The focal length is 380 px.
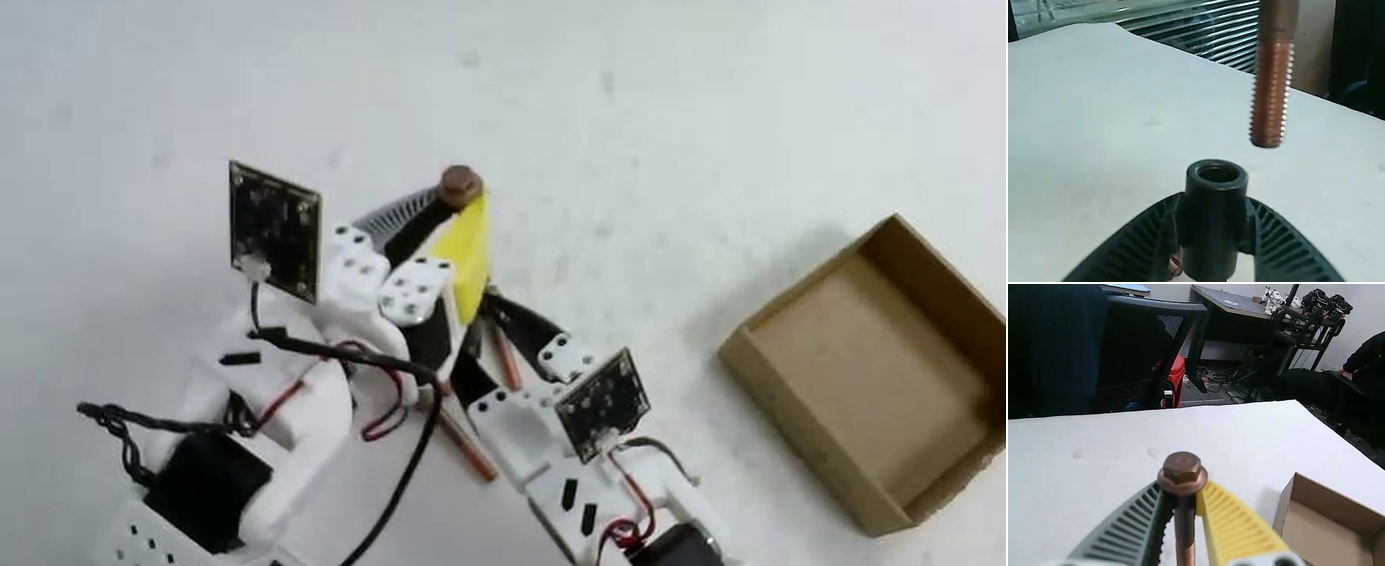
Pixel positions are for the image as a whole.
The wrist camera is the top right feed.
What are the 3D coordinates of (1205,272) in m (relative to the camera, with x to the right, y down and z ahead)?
(0.003, 0.048, 0.135)

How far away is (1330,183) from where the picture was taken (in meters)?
0.364

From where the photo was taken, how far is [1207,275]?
135 mm

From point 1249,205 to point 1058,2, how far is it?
0.926m

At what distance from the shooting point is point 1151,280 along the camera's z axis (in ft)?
0.310

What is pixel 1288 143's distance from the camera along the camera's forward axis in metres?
0.419

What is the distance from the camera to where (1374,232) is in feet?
1.017

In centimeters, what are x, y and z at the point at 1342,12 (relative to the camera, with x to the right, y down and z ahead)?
(62.9, -55.3, 158.8)

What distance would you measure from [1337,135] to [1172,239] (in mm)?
363

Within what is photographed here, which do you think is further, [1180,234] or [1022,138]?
[1022,138]

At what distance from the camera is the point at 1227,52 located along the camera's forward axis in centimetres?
140.5

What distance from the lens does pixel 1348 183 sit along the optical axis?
0.365 m

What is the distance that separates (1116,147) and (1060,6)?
659 mm

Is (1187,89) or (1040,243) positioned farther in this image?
(1187,89)

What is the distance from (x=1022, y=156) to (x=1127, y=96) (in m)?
0.161

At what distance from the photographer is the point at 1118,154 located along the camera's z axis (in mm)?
395
